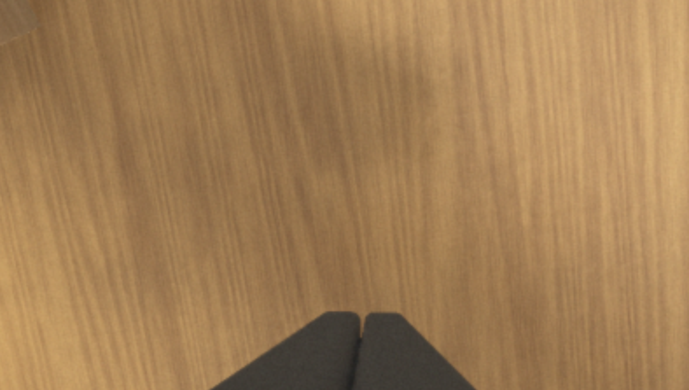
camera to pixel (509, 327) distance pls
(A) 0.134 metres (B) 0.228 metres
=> B
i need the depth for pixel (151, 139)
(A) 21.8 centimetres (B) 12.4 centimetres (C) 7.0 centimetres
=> A
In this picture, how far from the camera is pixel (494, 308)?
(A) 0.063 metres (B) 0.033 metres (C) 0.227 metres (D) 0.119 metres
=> C
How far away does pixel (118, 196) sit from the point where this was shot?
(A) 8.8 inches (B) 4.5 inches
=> A
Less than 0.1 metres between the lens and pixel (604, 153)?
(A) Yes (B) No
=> B
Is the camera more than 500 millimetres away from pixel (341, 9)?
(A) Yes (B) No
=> B
